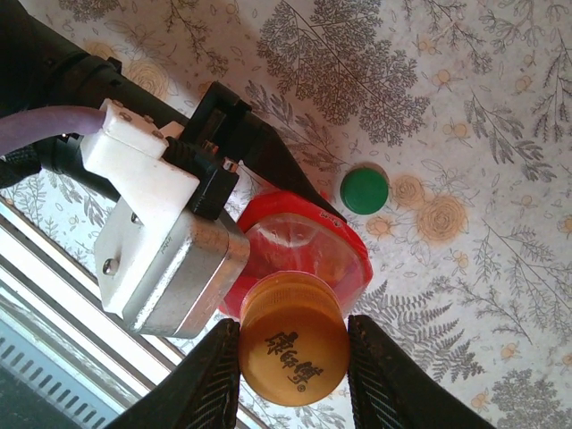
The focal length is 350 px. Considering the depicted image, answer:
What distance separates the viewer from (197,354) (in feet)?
0.229

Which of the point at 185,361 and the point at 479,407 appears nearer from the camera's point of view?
the point at 185,361

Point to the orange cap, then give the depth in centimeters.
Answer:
(292,344), 8.8 centimeters

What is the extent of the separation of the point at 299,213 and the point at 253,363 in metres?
0.062

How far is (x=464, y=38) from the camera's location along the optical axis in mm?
281

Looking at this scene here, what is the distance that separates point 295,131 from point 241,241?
7.99 inches

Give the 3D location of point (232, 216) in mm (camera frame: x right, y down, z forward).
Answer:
(-48, -1, 306)

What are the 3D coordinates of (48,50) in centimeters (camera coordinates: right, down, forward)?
(-9.9, -7.0, 14.3)

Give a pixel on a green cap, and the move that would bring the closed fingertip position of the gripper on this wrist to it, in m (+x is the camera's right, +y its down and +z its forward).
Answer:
[364,190], offset (0.063, -0.055, 0.201)

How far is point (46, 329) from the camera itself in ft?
1.057

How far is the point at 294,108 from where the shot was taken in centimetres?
29.1

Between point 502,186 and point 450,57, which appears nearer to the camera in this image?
point 450,57

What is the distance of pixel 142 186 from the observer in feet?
0.309

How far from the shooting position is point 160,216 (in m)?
0.099

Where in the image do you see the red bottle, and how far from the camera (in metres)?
(308,245), 0.132 metres

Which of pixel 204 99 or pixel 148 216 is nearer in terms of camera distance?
pixel 148 216

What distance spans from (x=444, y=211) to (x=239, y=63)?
21.7cm

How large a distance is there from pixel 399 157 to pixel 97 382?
13.90 inches

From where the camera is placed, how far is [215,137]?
0.154 m

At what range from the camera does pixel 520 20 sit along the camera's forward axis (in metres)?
0.279
